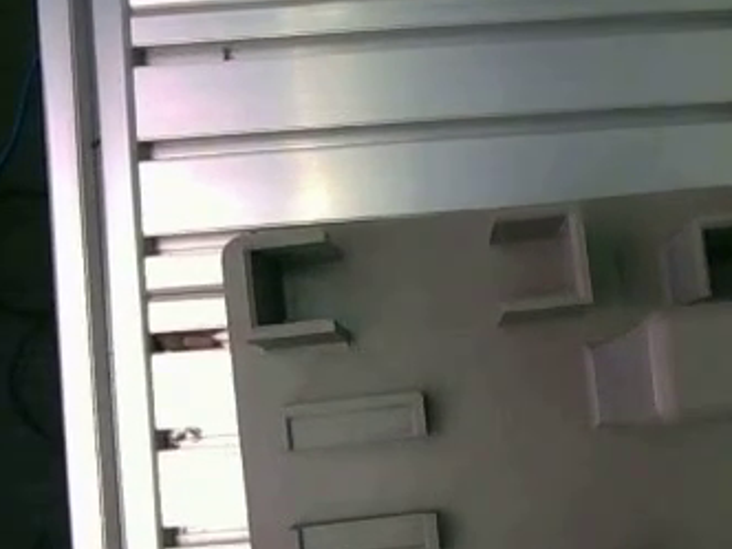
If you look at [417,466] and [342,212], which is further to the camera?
[342,212]

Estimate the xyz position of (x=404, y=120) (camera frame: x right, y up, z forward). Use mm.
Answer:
(17, 63, 373)

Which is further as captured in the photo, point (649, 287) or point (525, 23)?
point (525, 23)

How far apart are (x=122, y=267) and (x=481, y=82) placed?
167 millimetres

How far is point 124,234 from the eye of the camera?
0.375 m

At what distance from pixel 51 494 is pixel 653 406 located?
113.8cm

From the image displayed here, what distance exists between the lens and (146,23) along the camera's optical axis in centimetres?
38.8

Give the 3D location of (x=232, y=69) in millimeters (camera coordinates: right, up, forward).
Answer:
(-54, 84, 383)

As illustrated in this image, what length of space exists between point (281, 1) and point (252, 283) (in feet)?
0.434

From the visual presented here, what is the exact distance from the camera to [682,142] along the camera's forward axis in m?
0.359

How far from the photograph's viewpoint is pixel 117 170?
1.244 feet

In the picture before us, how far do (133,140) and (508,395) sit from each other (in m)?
0.187

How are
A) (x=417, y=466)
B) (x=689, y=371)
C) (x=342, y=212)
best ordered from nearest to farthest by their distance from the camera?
(x=689, y=371)
(x=417, y=466)
(x=342, y=212)

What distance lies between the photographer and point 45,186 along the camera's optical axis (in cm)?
127.1

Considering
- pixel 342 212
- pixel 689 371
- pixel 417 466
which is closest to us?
pixel 689 371

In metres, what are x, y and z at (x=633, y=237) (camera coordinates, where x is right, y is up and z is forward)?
(0.109, 0.015, 0.350)

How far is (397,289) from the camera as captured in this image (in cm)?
35.4

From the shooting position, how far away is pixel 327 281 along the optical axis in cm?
35.8

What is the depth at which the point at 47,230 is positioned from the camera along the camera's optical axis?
1291mm

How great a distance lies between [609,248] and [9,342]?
1.066m

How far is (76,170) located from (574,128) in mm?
206

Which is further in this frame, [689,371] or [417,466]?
[417,466]

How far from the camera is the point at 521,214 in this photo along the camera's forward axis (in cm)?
31.7
